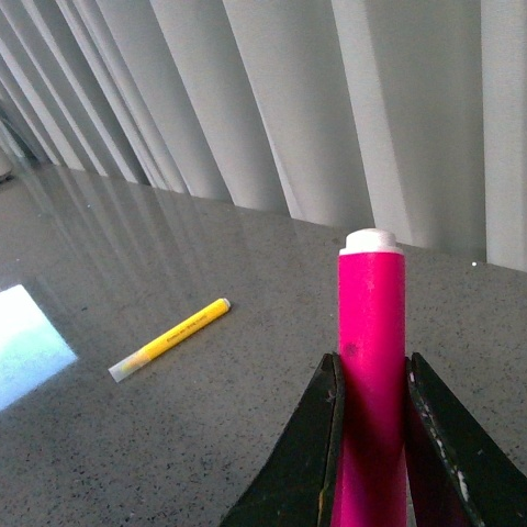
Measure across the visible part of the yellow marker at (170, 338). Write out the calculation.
Physical span ≈ 13.8 cm
Edges: (112, 376), (229, 301)
Apparent span = √((229 - 112)² + (376 - 301)²) = 139 px
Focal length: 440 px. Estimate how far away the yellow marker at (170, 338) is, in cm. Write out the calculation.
Distance from the camera = focal length · physical span / apparent span = 440 · 13.8 / 139 = 43.7 cm
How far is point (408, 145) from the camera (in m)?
0.45
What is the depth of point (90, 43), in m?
0.78
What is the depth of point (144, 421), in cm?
37.8
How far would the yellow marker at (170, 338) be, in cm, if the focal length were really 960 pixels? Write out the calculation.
Distance from the camera = focal length · physical span / apparent span = 960 · 13.8 / 139 = 95.3 cm
